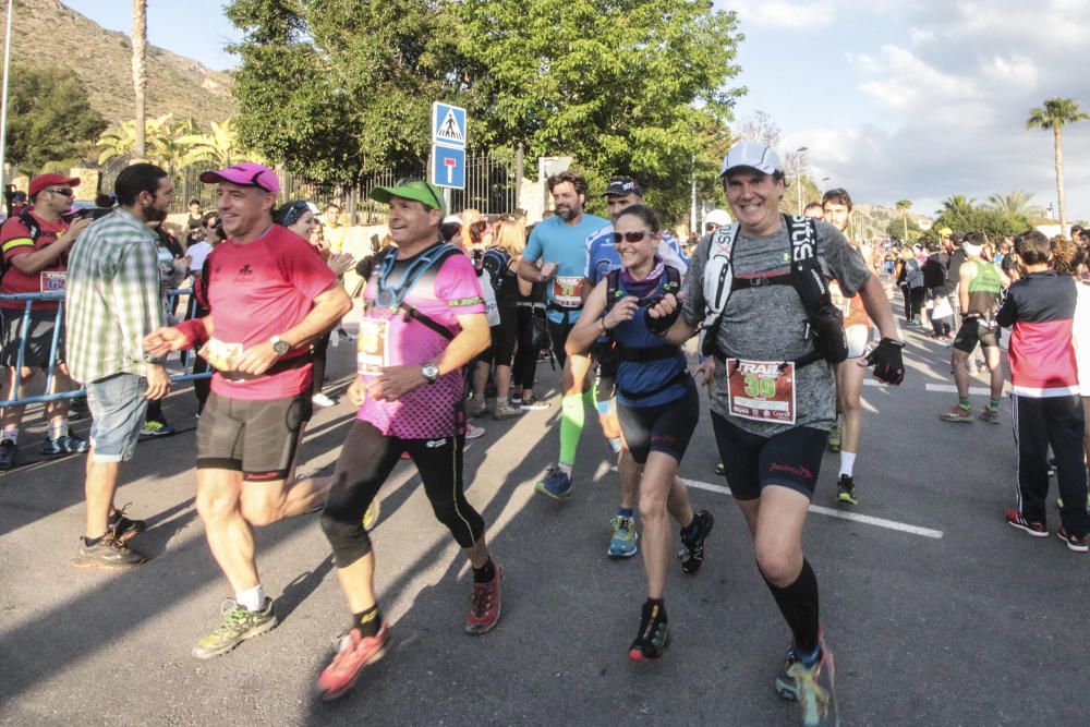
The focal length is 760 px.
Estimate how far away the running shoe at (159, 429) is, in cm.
660.5
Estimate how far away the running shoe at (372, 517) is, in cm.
432.4
